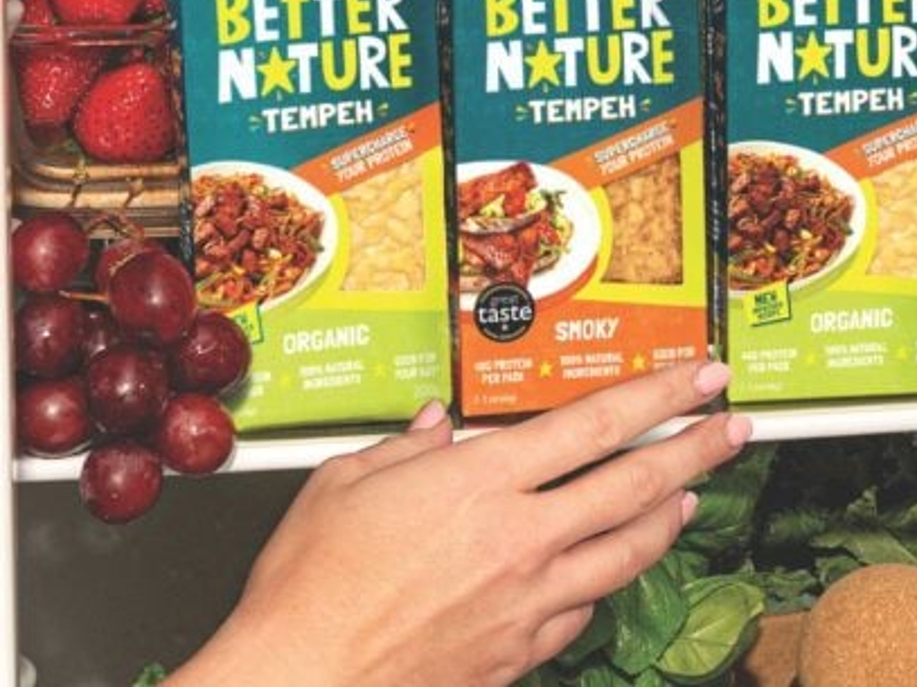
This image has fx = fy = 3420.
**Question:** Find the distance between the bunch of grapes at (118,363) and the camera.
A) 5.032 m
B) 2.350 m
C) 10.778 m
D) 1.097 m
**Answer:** D

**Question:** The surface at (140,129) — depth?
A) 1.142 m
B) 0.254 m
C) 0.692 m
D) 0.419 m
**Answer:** A

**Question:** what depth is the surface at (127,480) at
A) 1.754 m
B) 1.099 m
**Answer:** B

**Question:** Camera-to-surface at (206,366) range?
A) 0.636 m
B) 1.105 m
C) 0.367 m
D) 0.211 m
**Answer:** B

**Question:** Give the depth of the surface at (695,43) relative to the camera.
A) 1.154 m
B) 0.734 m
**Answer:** A

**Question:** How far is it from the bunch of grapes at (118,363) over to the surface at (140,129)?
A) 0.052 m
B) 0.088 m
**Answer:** B

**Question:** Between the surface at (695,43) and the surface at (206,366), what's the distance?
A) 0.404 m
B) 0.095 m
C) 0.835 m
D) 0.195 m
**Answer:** D

